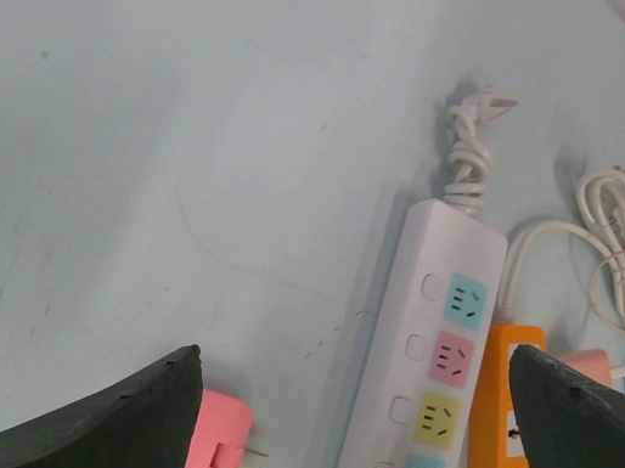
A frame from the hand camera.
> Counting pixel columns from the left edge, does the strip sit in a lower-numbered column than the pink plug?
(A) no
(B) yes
A
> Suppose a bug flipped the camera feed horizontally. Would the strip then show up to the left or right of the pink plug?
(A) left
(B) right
A
